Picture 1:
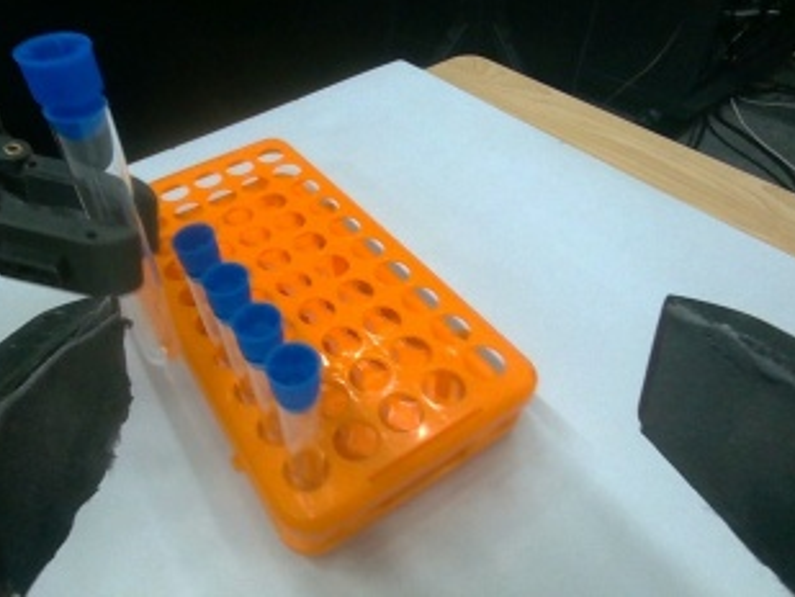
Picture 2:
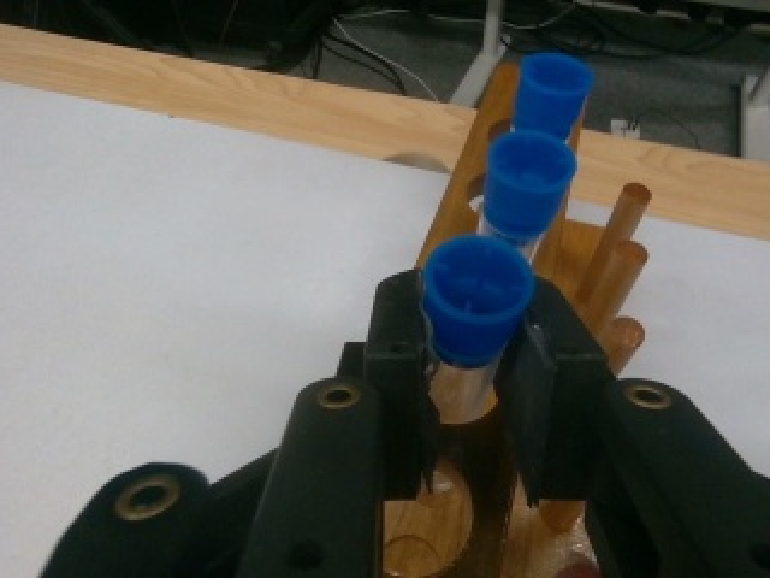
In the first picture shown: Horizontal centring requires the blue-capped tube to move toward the right.
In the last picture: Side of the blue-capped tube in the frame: right.
